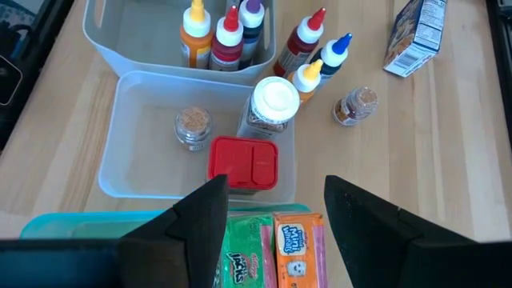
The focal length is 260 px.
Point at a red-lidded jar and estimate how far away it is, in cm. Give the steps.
Position in the image: (244, 157)
Edges: (209, 162), (277, 169)
Size in the image = √((277 − 209)² + (169 − 162)²) = 68 px
True size ≈ 6.5 cm
Distance from the camera = focal length × true size / size in the image = 260 × 6.5 / 68 = 24.9 cm
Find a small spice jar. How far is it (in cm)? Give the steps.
Position in the image: (193, 125)
Edges: (175, 128), (211, 128)
Size in the image = 211 − 175 = 36 px
True size ≈ 3.7 cm
Distance from the camera = focal length × true size / size in the image = 260 × 3.7 / 36 = 26.7 cm
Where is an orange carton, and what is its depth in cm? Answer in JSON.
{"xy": [299, 227], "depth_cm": 19.5}
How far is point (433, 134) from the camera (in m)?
0.413
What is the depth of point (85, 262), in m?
0.034
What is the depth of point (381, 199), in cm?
8.1
